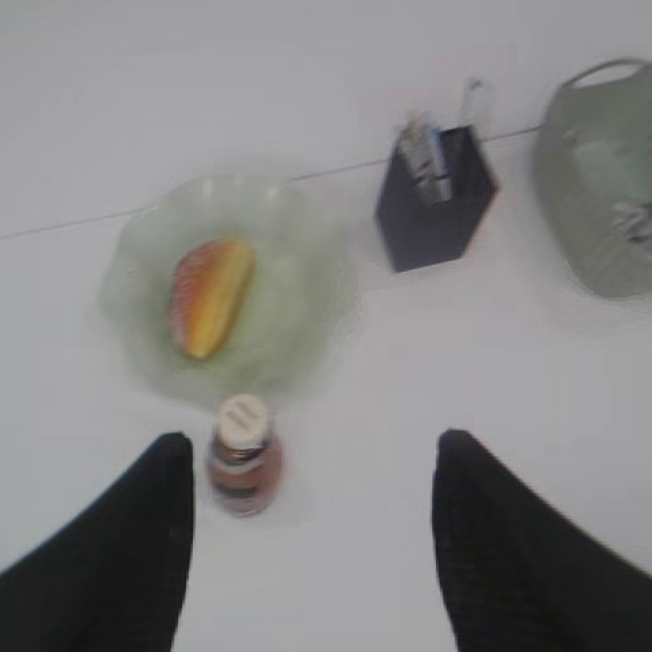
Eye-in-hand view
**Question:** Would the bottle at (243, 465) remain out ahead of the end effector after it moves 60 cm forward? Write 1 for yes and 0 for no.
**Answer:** 0

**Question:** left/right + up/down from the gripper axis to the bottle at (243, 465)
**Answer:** Left: 4.1 cm and down: 18.0 cm

